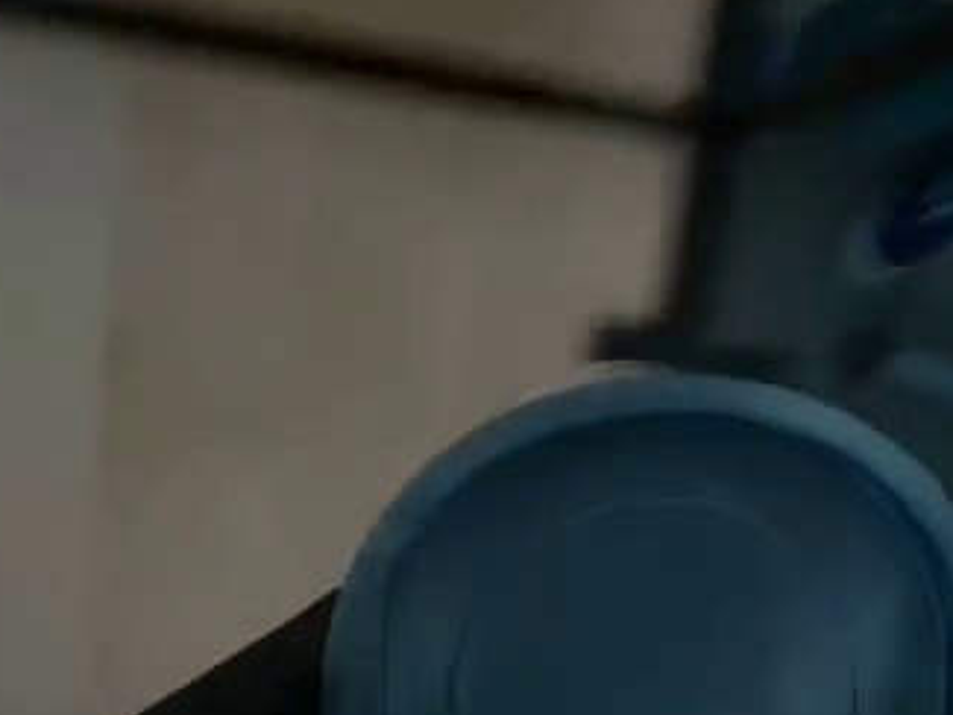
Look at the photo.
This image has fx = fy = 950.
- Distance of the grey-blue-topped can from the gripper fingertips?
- approximately 2.0 cm
